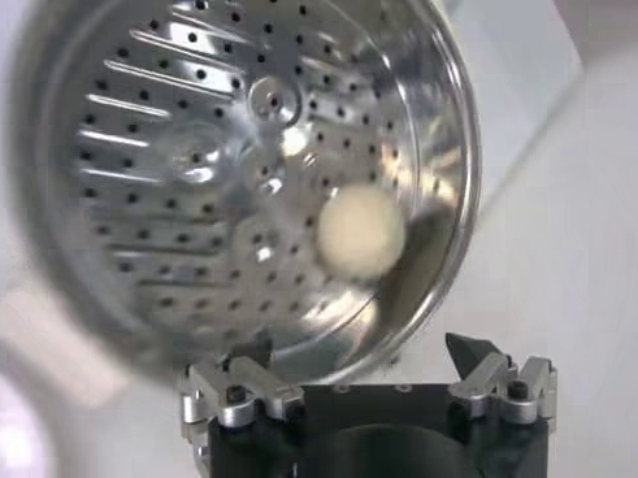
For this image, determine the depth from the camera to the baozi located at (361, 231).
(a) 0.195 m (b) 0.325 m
b
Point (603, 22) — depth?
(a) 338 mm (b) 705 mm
b
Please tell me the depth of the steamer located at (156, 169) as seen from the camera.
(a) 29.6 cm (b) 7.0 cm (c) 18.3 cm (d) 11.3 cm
a
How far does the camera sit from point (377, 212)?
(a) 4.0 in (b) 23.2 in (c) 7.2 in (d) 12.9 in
d
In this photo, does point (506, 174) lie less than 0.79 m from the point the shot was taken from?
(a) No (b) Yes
b
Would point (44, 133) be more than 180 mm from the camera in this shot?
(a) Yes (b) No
a
